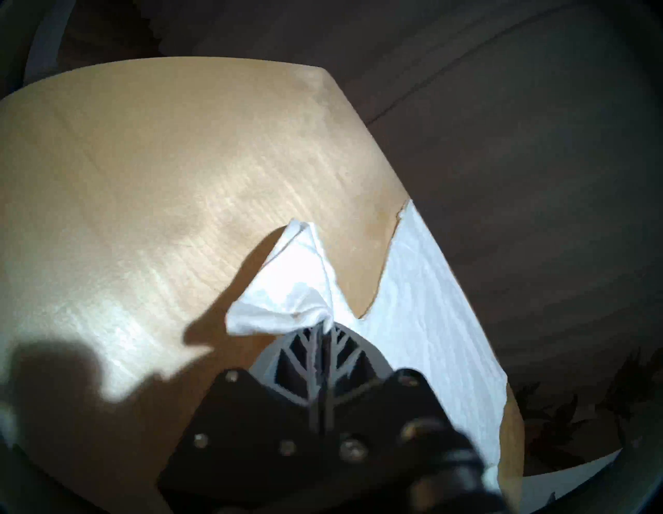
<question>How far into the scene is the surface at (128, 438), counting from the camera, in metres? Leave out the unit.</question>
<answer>0.088</answer>
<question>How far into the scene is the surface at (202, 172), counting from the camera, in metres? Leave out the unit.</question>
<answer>0.170</answer>
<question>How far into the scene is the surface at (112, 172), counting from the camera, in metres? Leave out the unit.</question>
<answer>0.124</answer>
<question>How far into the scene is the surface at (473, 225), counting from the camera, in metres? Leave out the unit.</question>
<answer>0.962</answer>
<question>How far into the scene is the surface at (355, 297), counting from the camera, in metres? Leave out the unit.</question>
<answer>0.250</answer>
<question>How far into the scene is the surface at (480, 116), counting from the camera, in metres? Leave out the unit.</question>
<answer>0.768</answer>
